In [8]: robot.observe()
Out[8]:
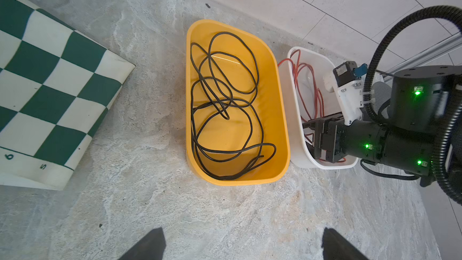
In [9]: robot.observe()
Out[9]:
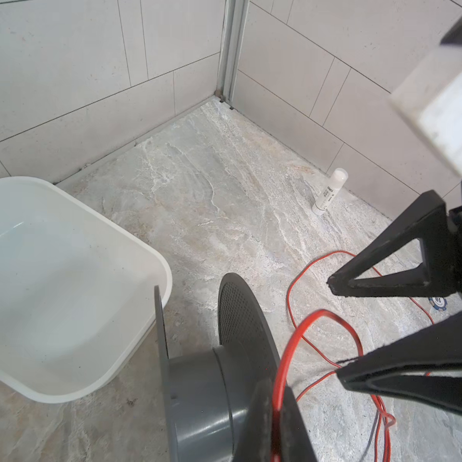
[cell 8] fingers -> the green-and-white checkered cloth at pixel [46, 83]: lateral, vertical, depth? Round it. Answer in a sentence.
Shift 23 centimeters to the left, 4 centimeters up and 16 centimeters forward.
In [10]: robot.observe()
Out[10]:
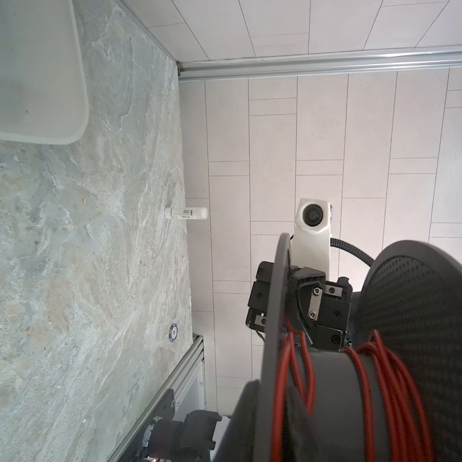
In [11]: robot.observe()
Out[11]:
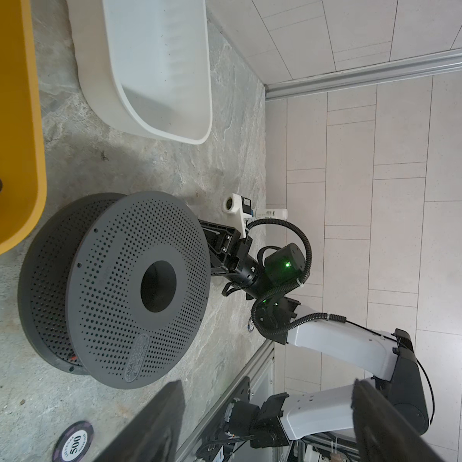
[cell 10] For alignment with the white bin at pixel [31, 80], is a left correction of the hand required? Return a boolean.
true
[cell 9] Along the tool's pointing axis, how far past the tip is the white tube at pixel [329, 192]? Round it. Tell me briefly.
About 39 centimeters along the axis.
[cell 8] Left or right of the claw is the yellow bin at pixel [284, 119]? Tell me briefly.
Hmm, right.
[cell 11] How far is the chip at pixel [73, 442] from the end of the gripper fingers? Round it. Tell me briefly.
Around 31 centimeters to the chip at pixel [73, 442].
